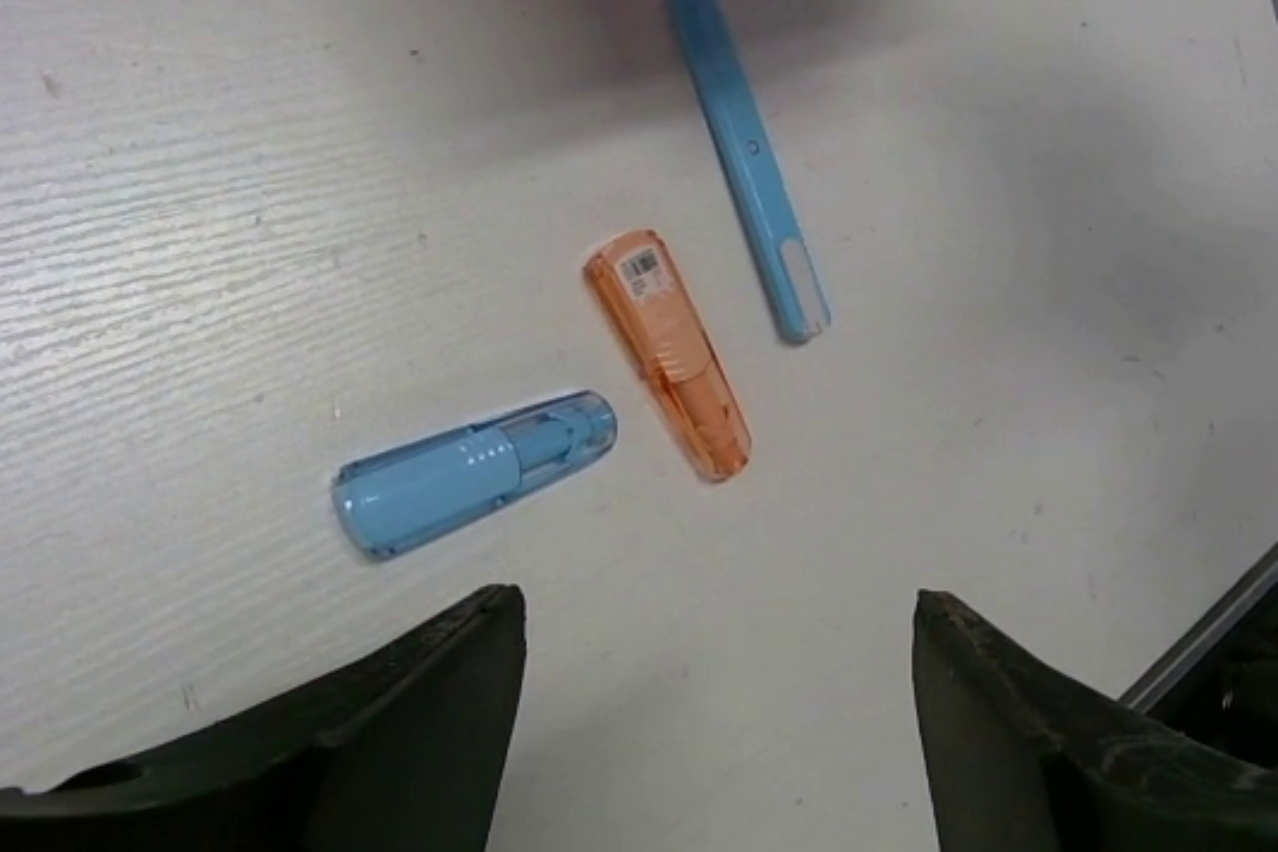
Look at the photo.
Tell me how long the light-blue cylinder located at (475,472) is, end to end.
=> 8.7 cm
Determine whether the light-blue cylinder located at (475,472) is narrower than 5.4 cm. (Y/N)
=> Y
At what distance from the camera does the light-blue cylinder located at (475,472) appear?
=> 26.5 cm
